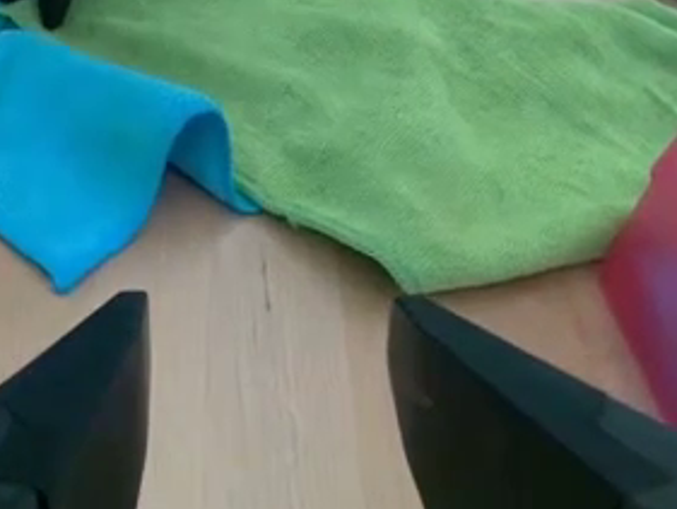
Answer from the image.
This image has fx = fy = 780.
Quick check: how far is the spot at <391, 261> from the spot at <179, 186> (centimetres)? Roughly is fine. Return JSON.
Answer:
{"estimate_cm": 8}
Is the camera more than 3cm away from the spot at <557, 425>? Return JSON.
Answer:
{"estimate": true}
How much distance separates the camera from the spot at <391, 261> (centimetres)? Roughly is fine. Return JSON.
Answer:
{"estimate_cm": 28}
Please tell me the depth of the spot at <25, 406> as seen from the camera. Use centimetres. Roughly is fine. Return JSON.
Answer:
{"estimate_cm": 7}
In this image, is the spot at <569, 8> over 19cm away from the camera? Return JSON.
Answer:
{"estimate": true}
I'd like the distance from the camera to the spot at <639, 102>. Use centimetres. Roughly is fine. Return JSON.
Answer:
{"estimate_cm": 43}
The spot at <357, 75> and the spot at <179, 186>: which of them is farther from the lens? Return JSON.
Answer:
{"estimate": "spot at <357, 75>"}
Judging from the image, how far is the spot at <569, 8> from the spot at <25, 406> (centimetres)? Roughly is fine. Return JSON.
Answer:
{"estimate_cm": 44}
